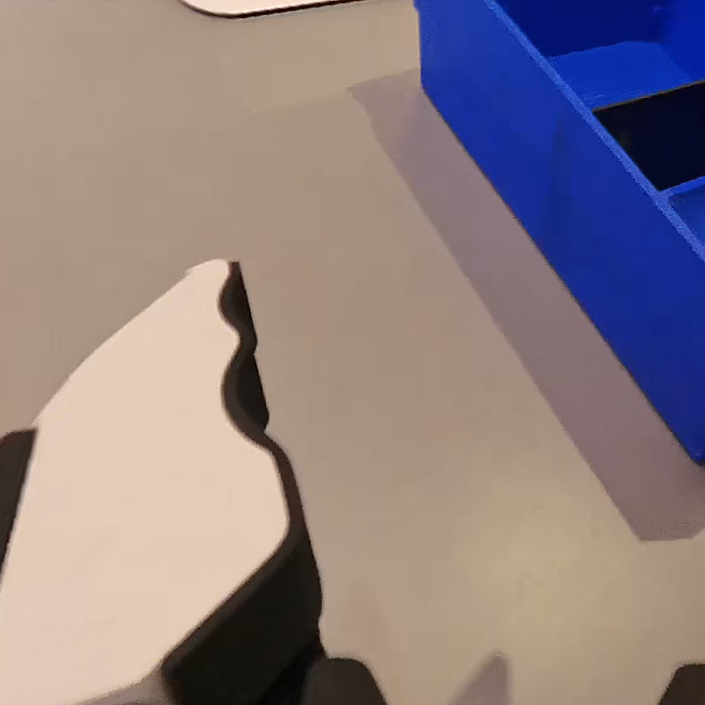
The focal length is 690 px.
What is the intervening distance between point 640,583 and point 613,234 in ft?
0.449

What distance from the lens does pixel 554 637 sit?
0.247 m

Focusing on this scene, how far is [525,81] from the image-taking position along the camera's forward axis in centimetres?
27.3

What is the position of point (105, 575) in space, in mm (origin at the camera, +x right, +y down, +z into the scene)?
(-22, 21, 77)

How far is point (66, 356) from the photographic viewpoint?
31.2cm

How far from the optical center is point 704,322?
0.223 metres

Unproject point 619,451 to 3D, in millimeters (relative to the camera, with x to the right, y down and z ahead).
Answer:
(116, 42, 282)

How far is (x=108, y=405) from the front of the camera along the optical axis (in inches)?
3.87

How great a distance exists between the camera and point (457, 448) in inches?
11.26

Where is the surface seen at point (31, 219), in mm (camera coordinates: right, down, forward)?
(-132, -61, 349)

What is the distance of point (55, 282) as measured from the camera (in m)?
0.331

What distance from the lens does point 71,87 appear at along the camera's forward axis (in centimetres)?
39.5

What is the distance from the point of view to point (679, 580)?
0.253 metres
